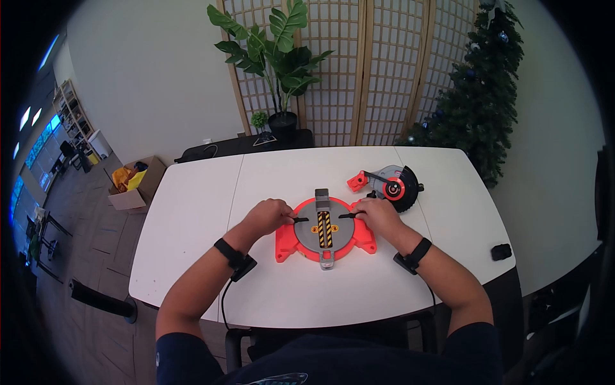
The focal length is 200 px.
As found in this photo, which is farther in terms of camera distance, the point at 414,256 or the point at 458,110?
the point at 458,110

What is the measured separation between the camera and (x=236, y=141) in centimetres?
127.5

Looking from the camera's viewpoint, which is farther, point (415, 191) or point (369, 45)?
point (369, 45)

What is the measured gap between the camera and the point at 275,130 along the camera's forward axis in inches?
45.79

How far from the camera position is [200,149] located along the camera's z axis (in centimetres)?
127.0

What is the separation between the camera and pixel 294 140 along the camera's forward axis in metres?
1.25

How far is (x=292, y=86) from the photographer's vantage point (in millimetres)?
923

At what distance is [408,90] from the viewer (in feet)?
3.63

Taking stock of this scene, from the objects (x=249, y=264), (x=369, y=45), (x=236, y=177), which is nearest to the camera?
(x=249, y=264)

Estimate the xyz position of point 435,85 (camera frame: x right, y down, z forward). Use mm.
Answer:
(887, -785, 1035)

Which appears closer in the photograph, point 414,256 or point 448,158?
point 414,256

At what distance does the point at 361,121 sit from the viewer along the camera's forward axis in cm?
128.7

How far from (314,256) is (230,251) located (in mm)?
202

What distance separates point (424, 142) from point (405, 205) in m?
0.79

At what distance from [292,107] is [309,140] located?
25.7 centimetres

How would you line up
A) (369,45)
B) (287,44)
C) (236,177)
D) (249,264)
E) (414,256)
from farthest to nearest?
(369,45) → (287,44) → (236,177) → (249,264) → (414,256)

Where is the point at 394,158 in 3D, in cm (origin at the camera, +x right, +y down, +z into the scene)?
(31.4, -14.2, 68.6)

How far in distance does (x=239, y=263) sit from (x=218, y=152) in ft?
3.54

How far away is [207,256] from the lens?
319 mm

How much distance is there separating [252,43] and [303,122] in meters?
0.66

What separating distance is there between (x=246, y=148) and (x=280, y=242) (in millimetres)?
896

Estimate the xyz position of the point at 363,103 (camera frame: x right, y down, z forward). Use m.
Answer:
(0.342, -0.615, 1.178)

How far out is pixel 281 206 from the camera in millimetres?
432
